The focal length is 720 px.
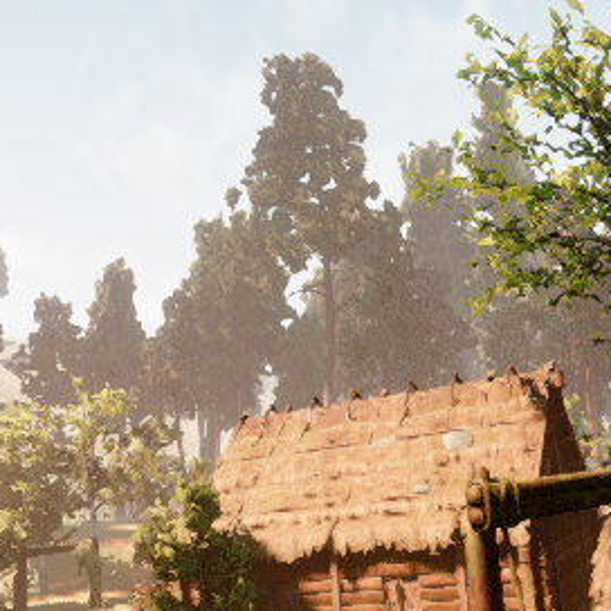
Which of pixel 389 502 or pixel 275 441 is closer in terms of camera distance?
pixel 389 502

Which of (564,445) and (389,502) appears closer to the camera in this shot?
(389,502)

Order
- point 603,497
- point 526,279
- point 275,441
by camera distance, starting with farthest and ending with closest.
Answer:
1. point 275,441
2. point 526,279
3. point 603,497

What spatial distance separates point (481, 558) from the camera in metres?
6.88

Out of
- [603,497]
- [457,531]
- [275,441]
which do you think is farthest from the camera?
[275,441]

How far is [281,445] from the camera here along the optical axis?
26303 mm

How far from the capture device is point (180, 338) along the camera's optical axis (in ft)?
270

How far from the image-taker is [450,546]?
19.3 m

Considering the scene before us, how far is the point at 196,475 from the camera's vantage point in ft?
207

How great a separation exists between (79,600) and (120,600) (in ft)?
7.65

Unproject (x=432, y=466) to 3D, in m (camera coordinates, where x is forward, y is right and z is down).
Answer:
(21.52, 4.02, 5.00)

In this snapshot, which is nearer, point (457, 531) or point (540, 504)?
point (540, 504)

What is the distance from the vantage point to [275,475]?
25.0 metres

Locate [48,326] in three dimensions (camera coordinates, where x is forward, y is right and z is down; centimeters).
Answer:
(8695, -2699, 283)

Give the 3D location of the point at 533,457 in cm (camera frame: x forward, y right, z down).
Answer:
(1983, 670, 448)

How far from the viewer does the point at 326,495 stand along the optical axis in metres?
22.8

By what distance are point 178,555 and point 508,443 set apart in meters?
9.71

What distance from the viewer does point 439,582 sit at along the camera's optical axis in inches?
761

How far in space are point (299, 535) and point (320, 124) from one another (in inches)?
2552

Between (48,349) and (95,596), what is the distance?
47.2 metres

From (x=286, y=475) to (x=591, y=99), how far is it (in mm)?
15218

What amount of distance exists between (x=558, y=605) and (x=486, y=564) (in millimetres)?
14529

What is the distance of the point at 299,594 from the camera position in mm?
21730
